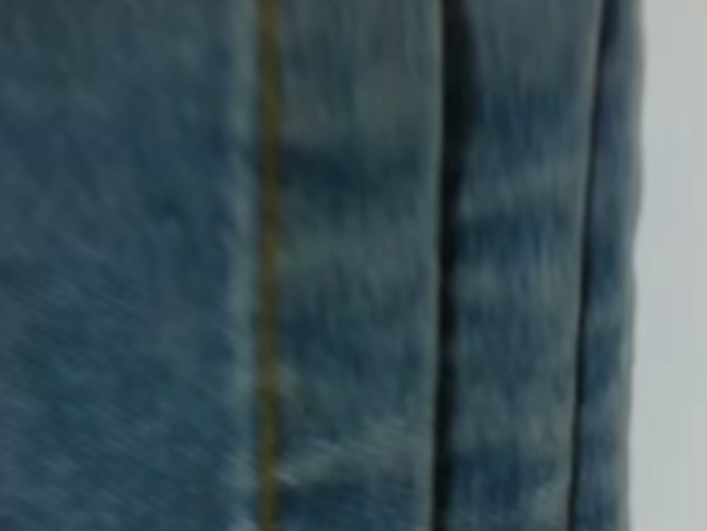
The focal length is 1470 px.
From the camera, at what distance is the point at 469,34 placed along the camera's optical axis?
139 mm

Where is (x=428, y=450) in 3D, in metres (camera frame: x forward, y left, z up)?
(0.143, -0.007, -0.018)

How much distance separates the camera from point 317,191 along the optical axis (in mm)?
139

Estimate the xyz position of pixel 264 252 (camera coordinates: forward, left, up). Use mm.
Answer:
(139, 8, 1)

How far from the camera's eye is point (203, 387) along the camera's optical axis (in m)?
0.14

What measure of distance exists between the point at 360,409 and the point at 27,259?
0.114 feet

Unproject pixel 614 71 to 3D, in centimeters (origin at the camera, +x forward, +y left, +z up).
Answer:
(14.4, -2.5, 1.9)

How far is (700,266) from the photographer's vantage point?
14.8 centimetres

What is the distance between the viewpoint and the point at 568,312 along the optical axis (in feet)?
0.48

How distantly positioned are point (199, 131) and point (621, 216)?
1.66 inches

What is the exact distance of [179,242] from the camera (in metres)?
0.14

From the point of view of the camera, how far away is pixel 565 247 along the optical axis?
0.475ft

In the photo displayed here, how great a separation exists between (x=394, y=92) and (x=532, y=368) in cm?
3.0

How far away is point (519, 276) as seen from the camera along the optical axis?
143 mm

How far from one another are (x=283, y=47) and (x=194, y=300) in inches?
0.98

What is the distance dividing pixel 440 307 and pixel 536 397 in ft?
0.04

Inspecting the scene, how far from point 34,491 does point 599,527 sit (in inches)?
2.21

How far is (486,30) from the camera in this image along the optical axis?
14.0 centimetres
